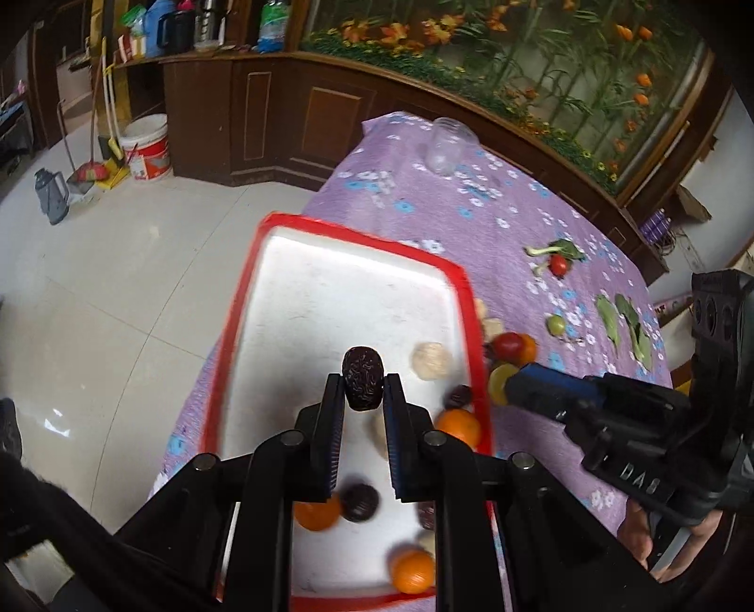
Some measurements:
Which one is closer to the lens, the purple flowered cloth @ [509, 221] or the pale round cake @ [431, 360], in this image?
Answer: I'd say the pale round cake.
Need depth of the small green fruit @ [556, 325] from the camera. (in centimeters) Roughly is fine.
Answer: Depth: 31 cm.
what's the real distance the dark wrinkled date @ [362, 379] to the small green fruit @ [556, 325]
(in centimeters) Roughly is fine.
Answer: It's about 32 cm.
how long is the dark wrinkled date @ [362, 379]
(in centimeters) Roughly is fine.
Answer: It's 3 cm long.
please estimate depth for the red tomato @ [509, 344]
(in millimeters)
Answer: Looks like 248 mm.
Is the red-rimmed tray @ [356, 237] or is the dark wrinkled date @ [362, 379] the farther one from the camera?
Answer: The red-rimmed tray is the more distant one.
